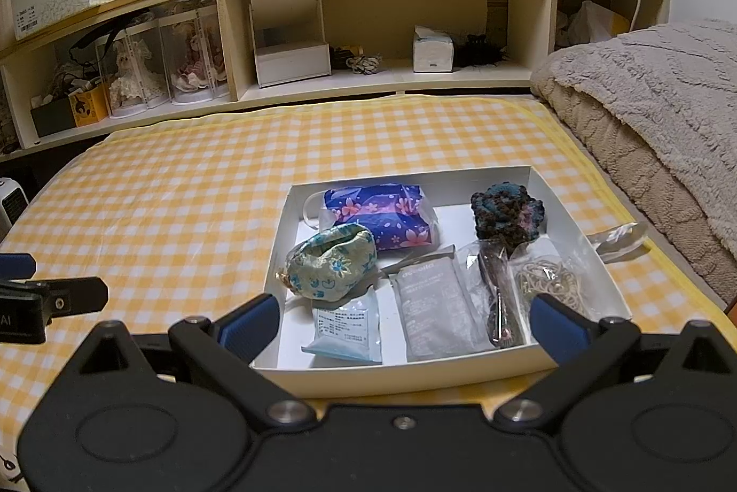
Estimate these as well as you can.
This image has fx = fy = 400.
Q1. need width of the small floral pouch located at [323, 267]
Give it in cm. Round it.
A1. Close to 7 centimeters.

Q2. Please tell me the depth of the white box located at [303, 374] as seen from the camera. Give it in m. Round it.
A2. I'd estimate 0.27 meters.

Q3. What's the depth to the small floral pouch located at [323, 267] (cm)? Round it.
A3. I'd say 36 centimeters.

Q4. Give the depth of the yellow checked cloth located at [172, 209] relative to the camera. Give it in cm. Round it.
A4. The camera is 52 centimeters from the yellow checked cloth located at [172, 209].

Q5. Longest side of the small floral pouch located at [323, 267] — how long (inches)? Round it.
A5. Estimated 4 inches.

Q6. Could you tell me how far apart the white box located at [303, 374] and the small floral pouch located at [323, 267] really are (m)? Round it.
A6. Roughly 0.11 meters in a straight line.

